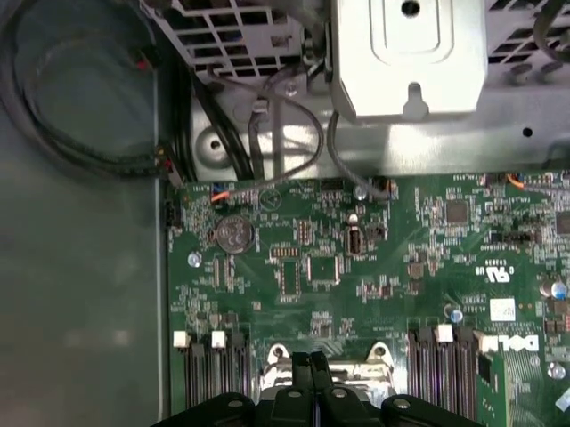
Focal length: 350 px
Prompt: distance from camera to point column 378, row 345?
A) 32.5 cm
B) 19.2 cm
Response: B

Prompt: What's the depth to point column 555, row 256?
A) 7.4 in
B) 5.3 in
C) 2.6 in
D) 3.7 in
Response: A

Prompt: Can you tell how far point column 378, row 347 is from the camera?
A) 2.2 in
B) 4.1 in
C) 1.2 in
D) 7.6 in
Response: D

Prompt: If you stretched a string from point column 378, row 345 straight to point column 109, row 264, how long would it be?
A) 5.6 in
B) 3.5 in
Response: A

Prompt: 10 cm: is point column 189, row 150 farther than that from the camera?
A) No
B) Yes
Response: B

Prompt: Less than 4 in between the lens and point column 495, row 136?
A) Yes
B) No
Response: B

